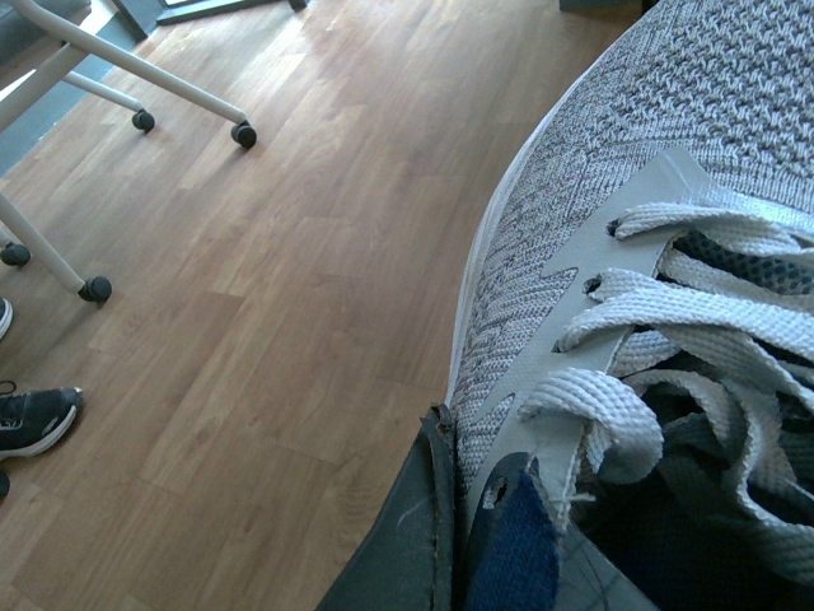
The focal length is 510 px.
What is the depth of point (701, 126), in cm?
10.4
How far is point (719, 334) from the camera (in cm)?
7.4
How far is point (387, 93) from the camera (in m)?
1.151
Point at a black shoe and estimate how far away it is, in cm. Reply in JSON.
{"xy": [32, 420], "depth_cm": 85.9}
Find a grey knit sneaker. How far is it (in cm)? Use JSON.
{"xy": [611, 217], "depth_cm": 9.9}
